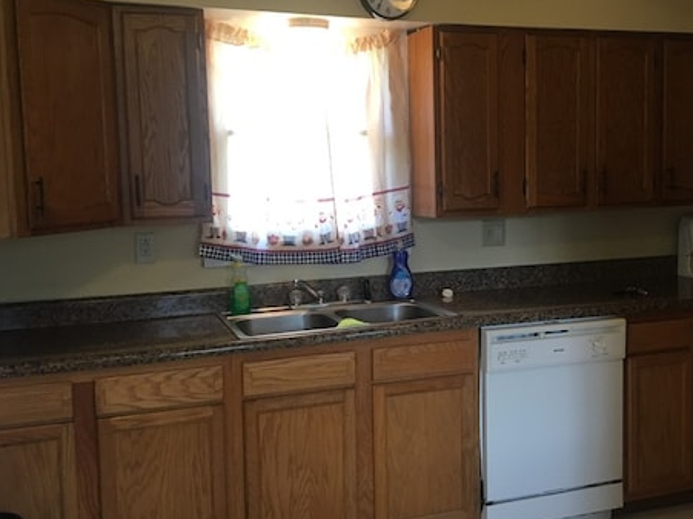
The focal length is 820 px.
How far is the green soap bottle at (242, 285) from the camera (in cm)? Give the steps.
Endpoints: (239, 256), (241, 314)
Actual size ≈ 22.9 cm
Apparent size = √((241 − 239)² + (314 − 256)²) = 58 px
Depth = focal length × actual size ÷ apparent size = 820 × 22.9 ÷ 58 = 323.8 cm
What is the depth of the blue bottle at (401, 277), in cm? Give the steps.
Endpoints: (401, 249), (401, 300)
Actual size ≈ 21.5 cm
Apparent size = 300 − 249 = 51 px
Depth = focal length × actual size ÷ apparent size = 820 × 21.5 ÷ 51 = 345.7 cm
